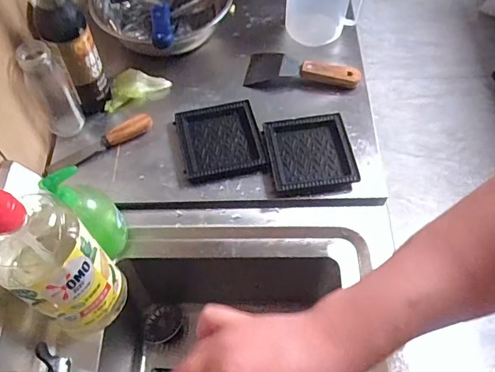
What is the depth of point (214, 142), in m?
0.704
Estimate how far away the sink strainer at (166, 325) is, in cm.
79.0
